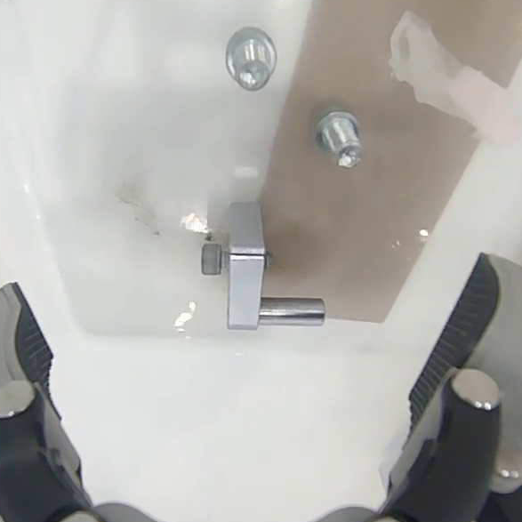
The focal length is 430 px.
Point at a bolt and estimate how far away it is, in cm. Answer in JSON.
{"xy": [250, 60], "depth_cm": 11.0}
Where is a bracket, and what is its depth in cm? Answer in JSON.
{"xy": [246, 278], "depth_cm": 13.4}
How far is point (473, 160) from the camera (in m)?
0.132
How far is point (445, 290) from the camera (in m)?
0.167
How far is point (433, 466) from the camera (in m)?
0.070
